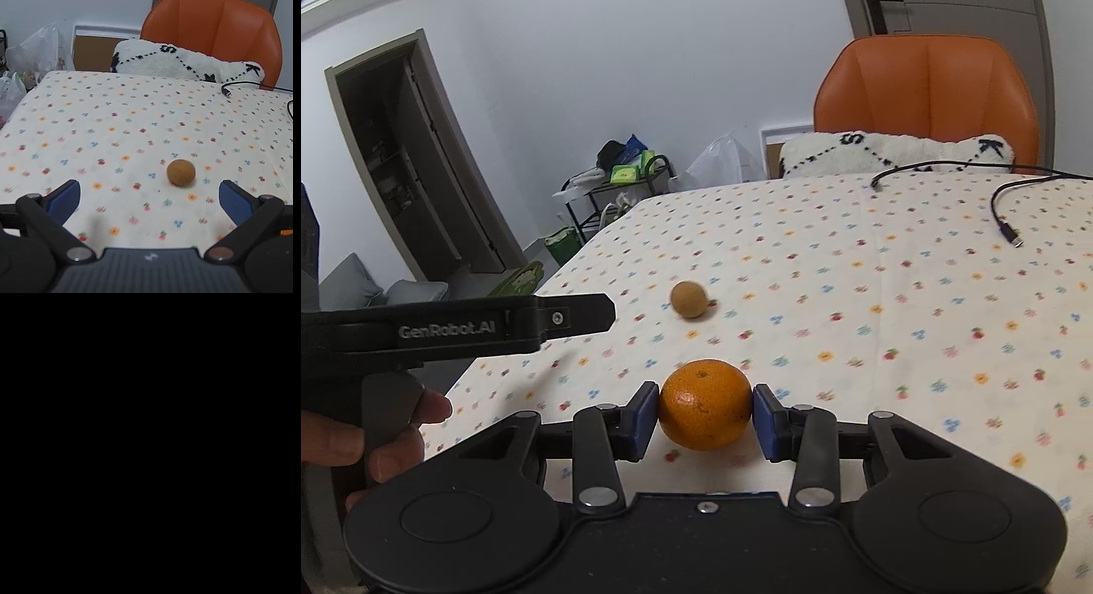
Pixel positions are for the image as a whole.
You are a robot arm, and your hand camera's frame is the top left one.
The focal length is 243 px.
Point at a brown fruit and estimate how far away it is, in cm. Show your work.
Pixel: (181, 172)
Opposite edges: (166, 173), (196, 173)
Apparent size = 196 - 166 = 30 px
True size: about 2.8 cm
Depth = focal length * true size / apparent size = 243 * 2.8 / 30 = 22.7 cm
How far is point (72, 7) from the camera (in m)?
1.384
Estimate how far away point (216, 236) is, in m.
0.187
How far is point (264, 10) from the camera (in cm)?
71.2
